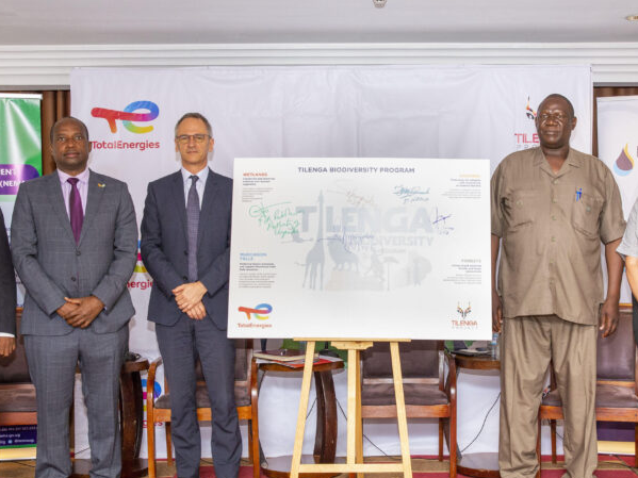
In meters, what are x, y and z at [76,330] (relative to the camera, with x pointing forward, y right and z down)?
(3.91, -1.12, 0.43)

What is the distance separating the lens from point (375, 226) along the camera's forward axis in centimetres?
384

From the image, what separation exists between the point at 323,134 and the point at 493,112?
3.48 feet

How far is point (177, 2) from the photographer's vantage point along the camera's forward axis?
4.56m

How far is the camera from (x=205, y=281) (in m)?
3.95

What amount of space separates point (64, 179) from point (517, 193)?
2.14 m

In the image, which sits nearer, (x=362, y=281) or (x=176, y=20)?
(x=362, y=281)

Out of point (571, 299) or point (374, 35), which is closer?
point (571, 299)

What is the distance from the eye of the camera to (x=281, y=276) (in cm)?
382

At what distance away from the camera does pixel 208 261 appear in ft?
13.1

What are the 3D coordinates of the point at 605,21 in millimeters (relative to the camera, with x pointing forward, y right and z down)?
(4781, 1663, -1260)

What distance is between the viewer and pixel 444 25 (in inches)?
193

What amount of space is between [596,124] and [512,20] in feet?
3.07

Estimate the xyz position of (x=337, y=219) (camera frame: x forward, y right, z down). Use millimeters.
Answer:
(3852, 86, -88)

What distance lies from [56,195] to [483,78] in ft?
8.62

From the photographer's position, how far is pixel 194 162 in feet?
13.2

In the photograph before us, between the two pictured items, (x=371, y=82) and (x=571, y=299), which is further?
(x=371, y=82)

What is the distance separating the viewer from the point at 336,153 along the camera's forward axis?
5.22 metres

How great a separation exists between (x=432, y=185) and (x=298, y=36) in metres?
1.84

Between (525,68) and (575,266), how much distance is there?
1757 millimetres

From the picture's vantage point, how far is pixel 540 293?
12.4 feet
